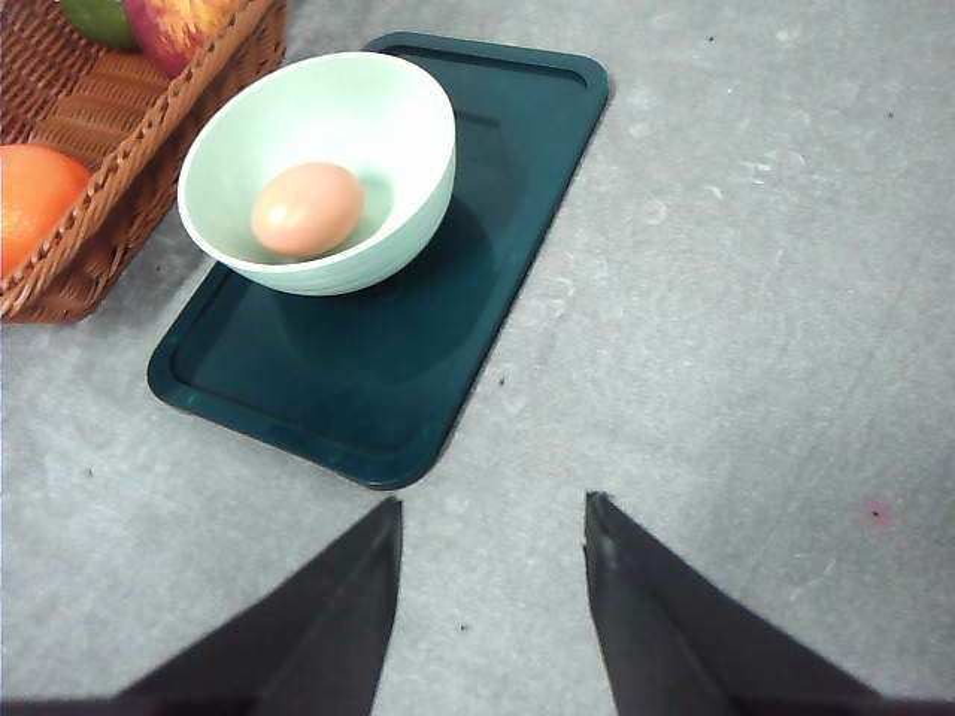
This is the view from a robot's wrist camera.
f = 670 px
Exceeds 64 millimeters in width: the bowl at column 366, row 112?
yes

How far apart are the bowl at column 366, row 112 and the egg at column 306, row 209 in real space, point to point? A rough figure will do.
about 63 millimeters

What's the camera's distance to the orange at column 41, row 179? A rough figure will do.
about 342 millimeters

